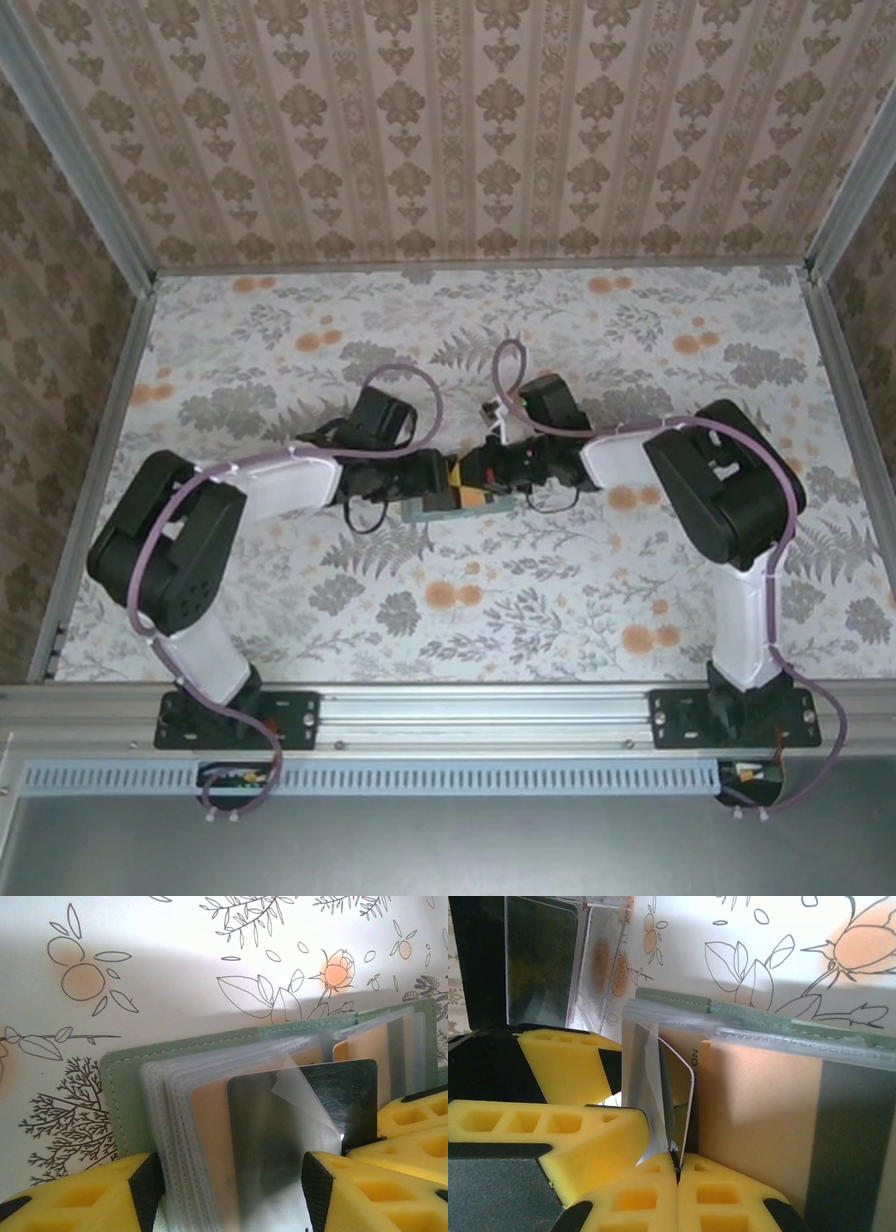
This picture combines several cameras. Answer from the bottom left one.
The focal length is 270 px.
The lateral correction needed for the card holder at x=126, y=1099 is to the left.
In the wrist camera image, pointing straight at the card holder at x=126, y=1099 requires the gripper to move up.
The approach-axis offset between the TCP and the card holder at x=126, y=1099 is 0.9cm.
